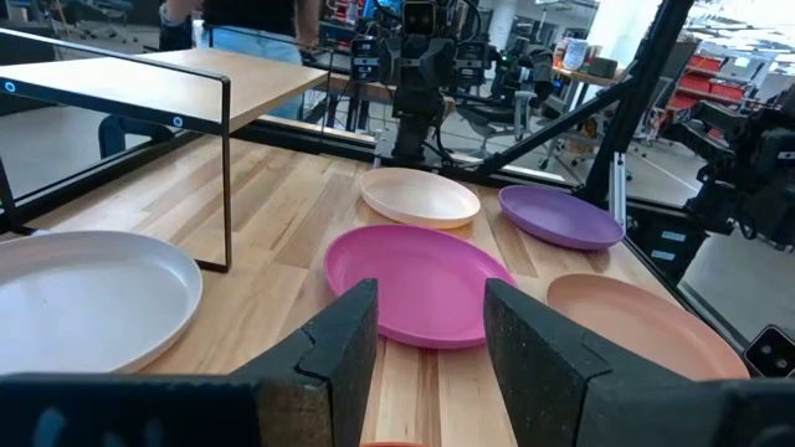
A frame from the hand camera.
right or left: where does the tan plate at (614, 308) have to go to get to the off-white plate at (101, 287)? left
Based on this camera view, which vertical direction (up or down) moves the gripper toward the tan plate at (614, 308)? down
